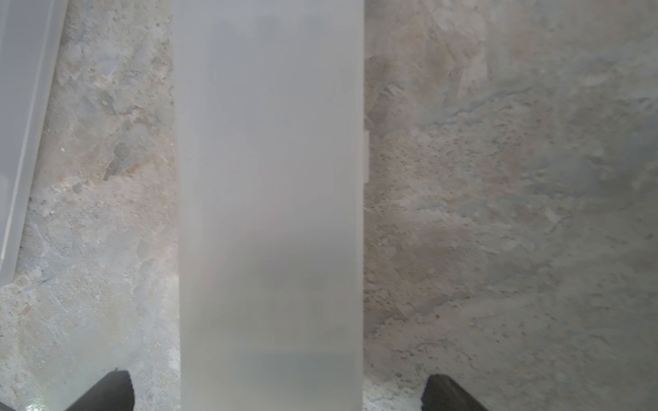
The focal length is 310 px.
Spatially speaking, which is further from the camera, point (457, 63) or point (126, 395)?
point (457, 63)

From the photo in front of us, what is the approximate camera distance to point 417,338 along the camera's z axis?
136 mm

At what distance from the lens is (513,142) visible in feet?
0.44

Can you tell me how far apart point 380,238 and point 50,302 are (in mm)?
167

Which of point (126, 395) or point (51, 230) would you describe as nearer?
point (126, 395)

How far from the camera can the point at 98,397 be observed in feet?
0.23

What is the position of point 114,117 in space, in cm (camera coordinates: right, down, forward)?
(-10.3, -4.0, 13.2)

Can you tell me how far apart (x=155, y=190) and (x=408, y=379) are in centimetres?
13.7

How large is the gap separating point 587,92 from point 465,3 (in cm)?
5.5

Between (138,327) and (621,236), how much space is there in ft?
0.67

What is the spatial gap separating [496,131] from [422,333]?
8.2cm

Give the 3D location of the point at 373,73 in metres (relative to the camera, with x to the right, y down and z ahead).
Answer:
(0.017, -0.051, 0.132)

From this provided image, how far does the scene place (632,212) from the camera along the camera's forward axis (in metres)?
0.14

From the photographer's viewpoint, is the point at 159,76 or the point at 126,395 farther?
the point at 159,76

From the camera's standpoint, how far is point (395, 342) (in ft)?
0.45

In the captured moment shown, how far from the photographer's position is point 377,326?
0.446ft

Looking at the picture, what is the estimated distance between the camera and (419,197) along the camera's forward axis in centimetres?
13.4

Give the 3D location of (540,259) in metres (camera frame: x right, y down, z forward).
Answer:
(0.081, 0.020, 0.136)

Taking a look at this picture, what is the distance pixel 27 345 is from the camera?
0.14m

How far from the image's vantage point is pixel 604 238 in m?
0.14

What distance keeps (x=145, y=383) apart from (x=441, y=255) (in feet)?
0.48
